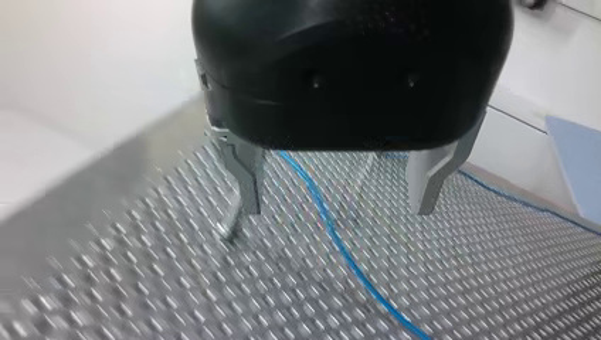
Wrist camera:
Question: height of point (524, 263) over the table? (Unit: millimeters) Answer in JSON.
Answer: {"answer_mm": 0}

